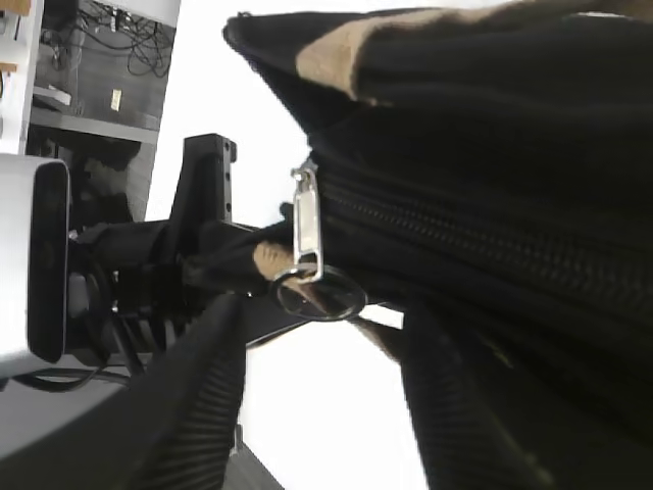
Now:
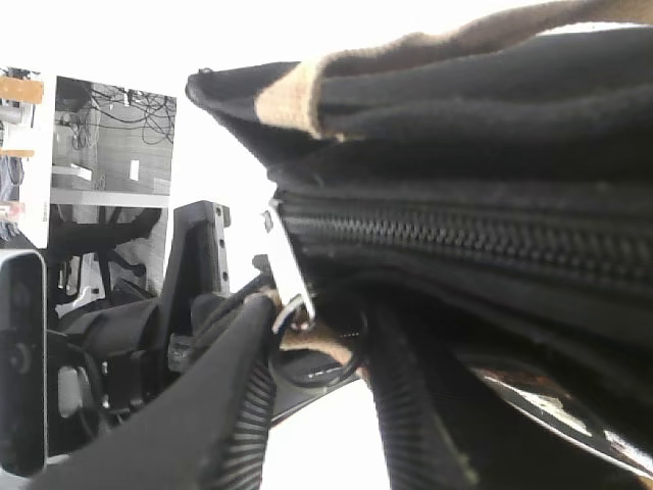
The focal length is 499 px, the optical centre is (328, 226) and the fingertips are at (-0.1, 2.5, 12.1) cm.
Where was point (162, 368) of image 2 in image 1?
[173, 281]
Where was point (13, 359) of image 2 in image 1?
[40, 255]
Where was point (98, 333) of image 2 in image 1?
[106, 245]
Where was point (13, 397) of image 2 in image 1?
[40, 287]
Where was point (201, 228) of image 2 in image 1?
[210, 159]
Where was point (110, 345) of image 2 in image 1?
[120, 256]
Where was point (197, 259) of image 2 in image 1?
[204, 188]
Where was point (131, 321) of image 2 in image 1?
[140, 237]
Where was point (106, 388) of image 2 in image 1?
[115, 295]
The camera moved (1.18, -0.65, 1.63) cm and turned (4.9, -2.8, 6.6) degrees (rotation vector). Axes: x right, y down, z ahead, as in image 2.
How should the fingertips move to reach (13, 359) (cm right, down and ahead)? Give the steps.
Same point in image 1: (40, 255)
Lens distortion: small
With the camera's turn undone = (40, 255) rotated by (-4.9, 2.8, -6.6) degrees = (76, 328)
Shift in x = 76 - 13 = 63 px
Pixels from centre = 76 - 328 = -252 px
Depth = (focal length * move right - pixels from centre * move ahead) / shift = (499 * 1.18 - (-252) * 1.63) / 63 = (588.82 - (-410.76)) / 63 = 999.58 / 63 = 15.9 cm
Right of the camera = (x - centre x) * depth / focal length = (13 - 328) * 15.9 / 499 = -10.0 cm
Down from the camera = (y - centre y) * depth / focal length = (359 - 226) * 15.9 / 499 = 4.2 cm
Offset = (right, down, depth) - fingertips = (-10.0, 4.2, 15.9) - (-0.1, 2.5, 12.1) = (-9.9, 1.7, 3.8) cm
Between the fingers? no
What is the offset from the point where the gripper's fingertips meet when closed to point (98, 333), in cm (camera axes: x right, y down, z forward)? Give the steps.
Same point in image 1: (106, 245)
Lens distortion: small
With the camera's turn undone = (106, 245) rotated by (-4.9, 2.8, -6.6) degrees = (139, 311)
Shift in x = 139 - 98 = 41 px
Pixels from centre = 139 - 328 = -189 px
Depth = (focal length * move right - pixels from centre * move ahead) / shift = (499 * 1.18 - (-189) * 1.63) / 41 = (588.82 - (-308.07)) / 41 = 896.89 / 41 = 21.9 cm
Right of the camera = (x - centre x) * depth / focal length = (98 - 328) * 21.9 / 499 = -10.1 cm
Down from the camera = (y - centre y) * depth / focal length = (333 - 226) * 21.9 / 499 = 4.7 cm
Offset = (right, down, depth) - fingertips = (-10.1, 4.7, 21.9) - (-0.1, 2.5, 12.1) = (-10.0, 2.2, 9.8) cm
Between the fingers? no
